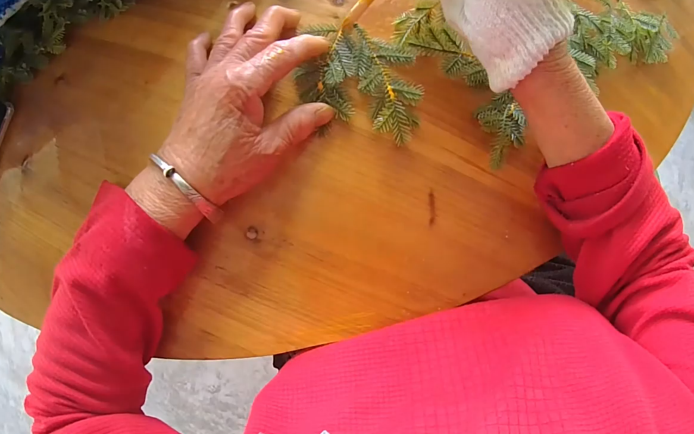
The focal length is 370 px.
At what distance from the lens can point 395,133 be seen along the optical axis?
234 millimetres

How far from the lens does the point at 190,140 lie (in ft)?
0.618

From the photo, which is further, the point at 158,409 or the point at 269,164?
the point at 158,409

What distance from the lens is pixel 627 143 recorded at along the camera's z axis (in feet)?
0.548

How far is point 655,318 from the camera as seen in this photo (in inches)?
6.58

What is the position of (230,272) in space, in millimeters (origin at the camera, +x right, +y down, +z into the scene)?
(-80, 37, 241)

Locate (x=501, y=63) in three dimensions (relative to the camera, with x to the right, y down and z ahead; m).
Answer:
(0.078, -0.081, 0.166)

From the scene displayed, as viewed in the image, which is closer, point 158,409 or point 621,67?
point 621,67

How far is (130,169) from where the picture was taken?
0.764 ft

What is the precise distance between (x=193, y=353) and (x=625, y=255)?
0.307m

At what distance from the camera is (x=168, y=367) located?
37.50 inches

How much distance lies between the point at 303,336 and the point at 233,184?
11.3 cm

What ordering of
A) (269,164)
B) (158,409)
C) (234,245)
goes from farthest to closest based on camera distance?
(158,409) > (234,245) > (269,164)

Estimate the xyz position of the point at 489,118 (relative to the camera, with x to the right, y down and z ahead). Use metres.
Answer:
(0.096, -0.068, 0.230)

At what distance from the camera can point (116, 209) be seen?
18.3 cm

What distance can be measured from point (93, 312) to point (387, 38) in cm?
26.4

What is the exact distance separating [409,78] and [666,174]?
133.3cm

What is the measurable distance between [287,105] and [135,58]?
0.137m

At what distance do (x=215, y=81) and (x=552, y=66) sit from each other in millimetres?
178

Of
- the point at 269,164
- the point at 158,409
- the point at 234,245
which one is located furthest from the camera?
the point at 158,409

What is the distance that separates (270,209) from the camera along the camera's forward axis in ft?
0.794

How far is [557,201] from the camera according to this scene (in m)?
0.213
